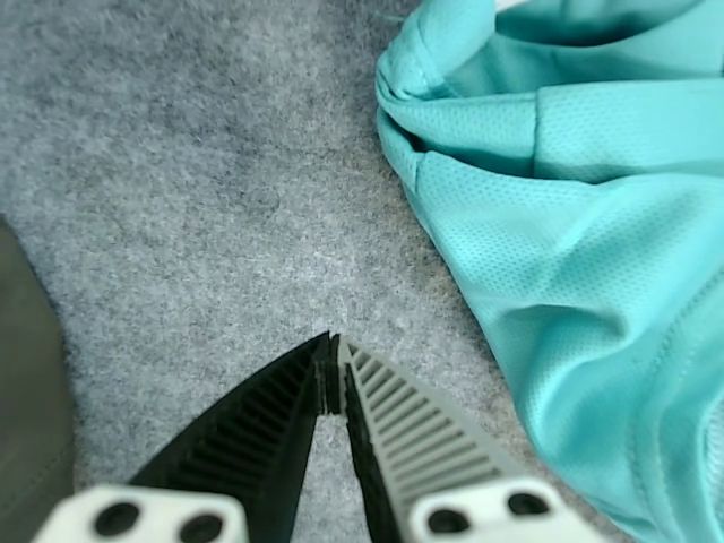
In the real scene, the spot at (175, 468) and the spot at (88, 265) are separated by 98 millimetres, point to point.
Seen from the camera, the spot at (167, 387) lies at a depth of 172 millimetres.
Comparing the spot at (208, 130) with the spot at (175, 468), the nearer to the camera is the spot at (175, 468).
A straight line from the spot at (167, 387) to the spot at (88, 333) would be 30 millimetres long.
